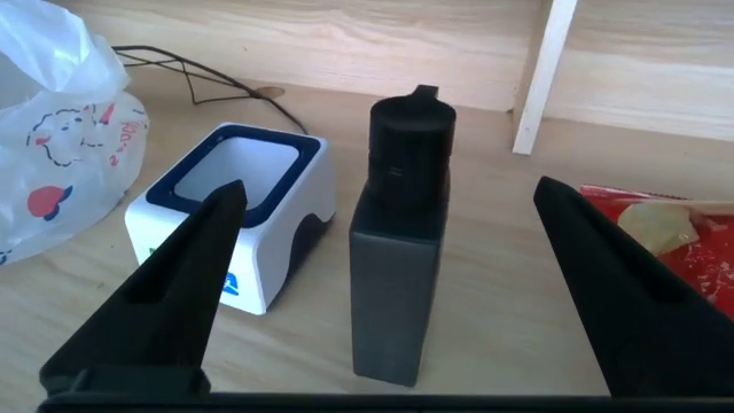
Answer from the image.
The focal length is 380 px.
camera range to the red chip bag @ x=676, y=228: 0.19 metres
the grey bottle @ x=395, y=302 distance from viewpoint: 0.15 metres
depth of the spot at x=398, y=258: 0.14 metres
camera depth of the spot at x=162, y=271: 0.08 metres
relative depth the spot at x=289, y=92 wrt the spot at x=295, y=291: 0.28 metres
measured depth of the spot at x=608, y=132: 0.40 metres
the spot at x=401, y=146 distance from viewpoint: 0.13 metres
